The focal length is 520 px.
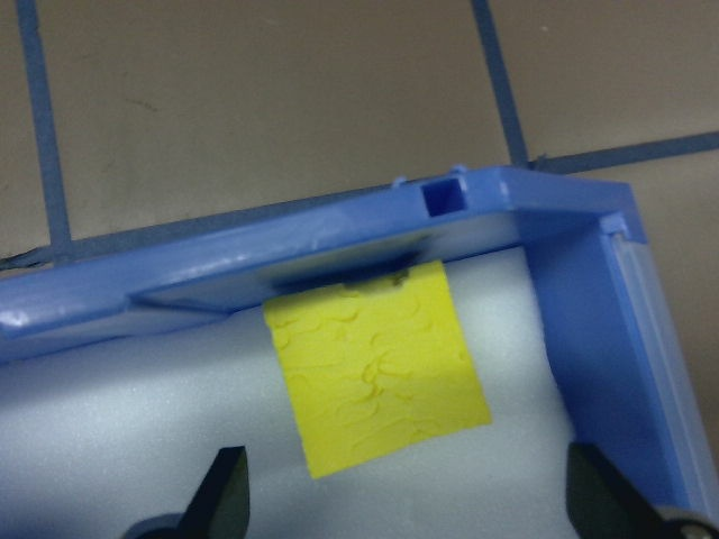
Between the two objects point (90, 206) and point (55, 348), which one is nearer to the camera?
point (55, 348)

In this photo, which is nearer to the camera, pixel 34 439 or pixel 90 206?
pixel 34 439

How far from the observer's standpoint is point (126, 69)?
0.857 feet

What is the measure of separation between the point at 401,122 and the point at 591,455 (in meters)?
0.19

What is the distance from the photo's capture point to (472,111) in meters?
0.27

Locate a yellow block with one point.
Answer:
[378,377]

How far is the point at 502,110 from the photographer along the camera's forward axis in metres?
0.27

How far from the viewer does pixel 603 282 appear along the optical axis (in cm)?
19.6

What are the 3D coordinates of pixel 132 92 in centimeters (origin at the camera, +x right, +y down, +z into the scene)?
(-11.6, -8.9, 26.0)

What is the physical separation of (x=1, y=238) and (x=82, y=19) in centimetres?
11.7

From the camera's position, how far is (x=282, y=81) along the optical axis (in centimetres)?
26.5

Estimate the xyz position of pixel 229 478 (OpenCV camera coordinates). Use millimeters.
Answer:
(-32, 50, 123)

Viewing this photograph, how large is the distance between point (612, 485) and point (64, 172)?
0.26 metres

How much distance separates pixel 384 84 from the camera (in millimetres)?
268

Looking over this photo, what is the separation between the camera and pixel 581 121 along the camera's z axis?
27.6 centimetres

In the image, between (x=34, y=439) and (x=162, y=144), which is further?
(x=162, y=144)

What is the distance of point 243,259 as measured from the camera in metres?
0.12
